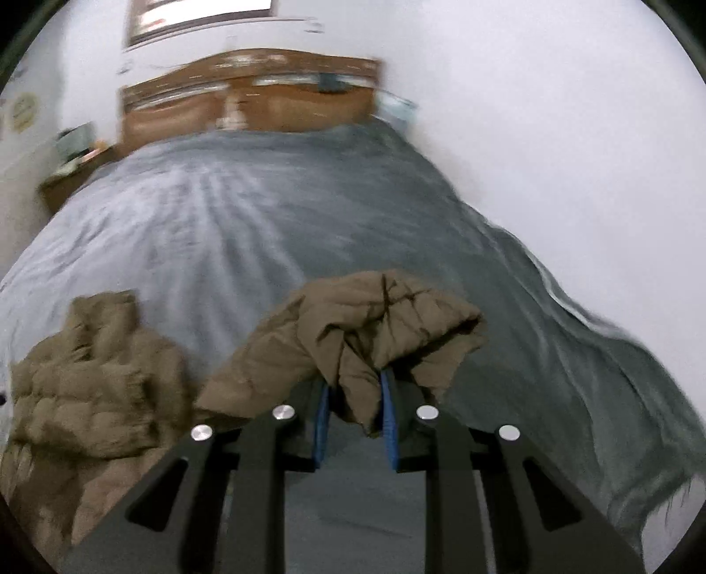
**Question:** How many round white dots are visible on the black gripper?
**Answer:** There are four round white dots on the gripper.

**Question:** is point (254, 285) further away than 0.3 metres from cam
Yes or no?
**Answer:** Yes

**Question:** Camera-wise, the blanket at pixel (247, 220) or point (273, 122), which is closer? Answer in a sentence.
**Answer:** Weighing the blanket at pixel (247, 220) against point (273, 122) for camera distance, the nearer is the blanket at pixel (247, 220).

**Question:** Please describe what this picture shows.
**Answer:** The picture shows a bedroom viewed from above a large bed with a dark grey-blue covering, where a black gripper is positioned at a piece of brown fabric while more brown fabric lies to the left.

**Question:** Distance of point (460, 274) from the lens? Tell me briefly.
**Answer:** The distance from the camera to point (460, 274) is 0.572 metres.

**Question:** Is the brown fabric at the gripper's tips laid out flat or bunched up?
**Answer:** The brown fabric is bunched up.

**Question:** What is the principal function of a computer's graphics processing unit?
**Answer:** A graphics processing unit chiefly performs the parallel calculations required to render images.

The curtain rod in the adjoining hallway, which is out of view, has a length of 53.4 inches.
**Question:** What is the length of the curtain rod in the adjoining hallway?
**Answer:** 53.4 inches

